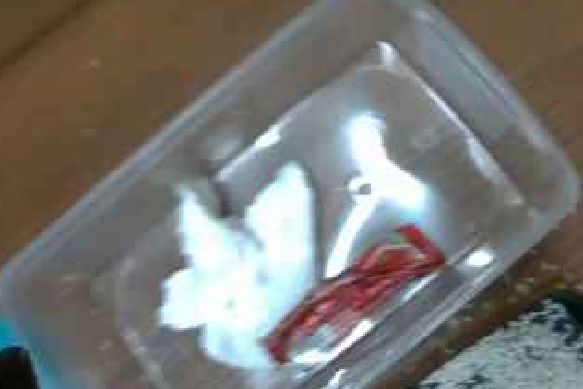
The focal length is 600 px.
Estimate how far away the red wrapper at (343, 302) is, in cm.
40.5
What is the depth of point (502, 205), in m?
0.42
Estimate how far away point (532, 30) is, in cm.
44.5
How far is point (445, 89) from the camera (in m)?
0.42
